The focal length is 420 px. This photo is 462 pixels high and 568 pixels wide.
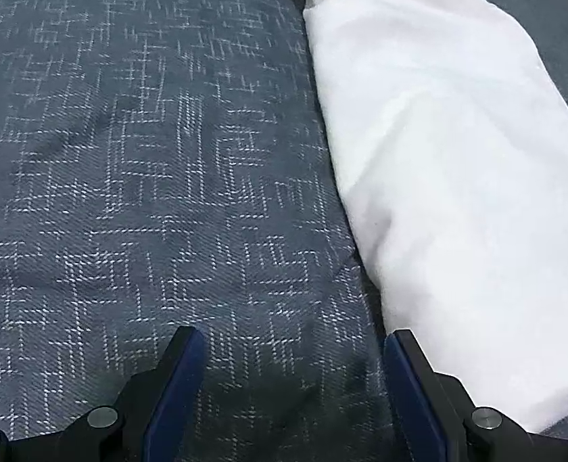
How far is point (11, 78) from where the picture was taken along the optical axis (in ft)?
0.546

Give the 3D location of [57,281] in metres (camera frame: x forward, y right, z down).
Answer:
(0.146, -0.088, 0.019)

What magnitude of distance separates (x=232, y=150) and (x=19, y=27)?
14.5 centimetres

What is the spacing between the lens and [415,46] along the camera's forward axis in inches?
8.98

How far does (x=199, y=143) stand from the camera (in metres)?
0.193

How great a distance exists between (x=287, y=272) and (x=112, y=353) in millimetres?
80

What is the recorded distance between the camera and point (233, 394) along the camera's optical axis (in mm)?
151

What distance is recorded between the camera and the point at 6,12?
7.06 inches

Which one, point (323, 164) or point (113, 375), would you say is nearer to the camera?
point (113, 375)

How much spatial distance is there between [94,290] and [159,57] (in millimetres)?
125

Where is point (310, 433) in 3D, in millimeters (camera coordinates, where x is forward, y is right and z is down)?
(151, 10, 79)

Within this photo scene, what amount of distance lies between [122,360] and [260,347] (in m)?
0.055

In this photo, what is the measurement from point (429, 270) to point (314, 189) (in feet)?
0.228

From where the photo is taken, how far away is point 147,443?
70 mm

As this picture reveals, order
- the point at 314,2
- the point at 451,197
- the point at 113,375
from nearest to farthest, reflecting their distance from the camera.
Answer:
1. the point at 113,375
2. the point at 451,197
3. the point at 314,2

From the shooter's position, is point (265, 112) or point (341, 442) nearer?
point (341, 442)

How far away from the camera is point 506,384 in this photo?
146mm

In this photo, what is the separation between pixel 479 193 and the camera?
186 mm

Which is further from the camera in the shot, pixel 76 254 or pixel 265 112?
pixel 265 112

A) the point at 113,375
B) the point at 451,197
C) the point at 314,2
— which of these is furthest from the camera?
the point at 314,2

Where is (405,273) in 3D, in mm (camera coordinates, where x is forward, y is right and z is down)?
(169, 50, 18)

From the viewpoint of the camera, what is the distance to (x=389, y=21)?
0.230 metres

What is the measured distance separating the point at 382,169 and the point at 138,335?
0.421ft
